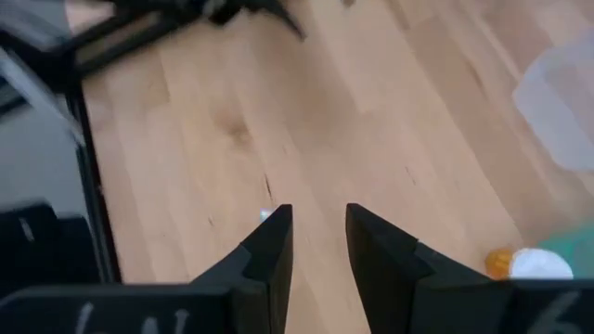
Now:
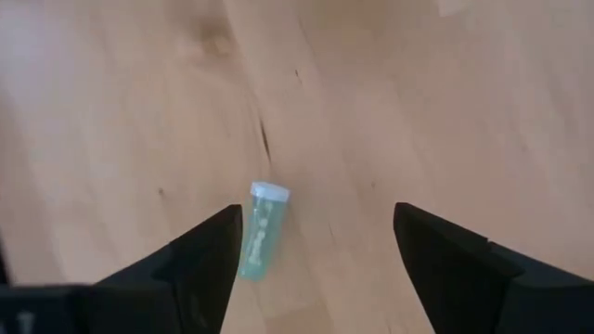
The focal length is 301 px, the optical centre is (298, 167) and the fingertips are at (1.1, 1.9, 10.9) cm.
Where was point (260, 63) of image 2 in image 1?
[264, 145]
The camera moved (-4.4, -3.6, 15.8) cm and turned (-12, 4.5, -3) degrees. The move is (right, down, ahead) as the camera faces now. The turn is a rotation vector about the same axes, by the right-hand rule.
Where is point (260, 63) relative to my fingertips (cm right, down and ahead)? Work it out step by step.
Same point in image 1: (264, 145)
Lens distortion: small
Without the rotation = (264, 145) rotated by (12, -4.5, 3) degrees = (241, 76)
Parallax in x = 241 - 260 = -19 px
Pixels from centre = 241 - 298 = -57 px
Depth = (focal length * move right - pixels from centre * move ahead) / parallax = (301 * (-4.4) - (-57) * 15.8) / (-19) = (-1324.4 - (-900.6)) / (-19) = -423.8 / (-19) = 22.3 cm
Right of the camera = (x - centre x) * depth / focal length = (260 - 298) * 22.3 / 301 = -2.8 cm
Down from the camera = (y - centre y) * depth / focal length = (63 - 167) * 22.3 / 301 = -7.7 cm
From the fingertips = (right, down, depth) - fingertips = (-2.8, -7.7, 22.3) - (1.1, 1.9, 10.9) = (-3.9, -9.6, 11.4) cm
Is that point where the fingertips would close? no
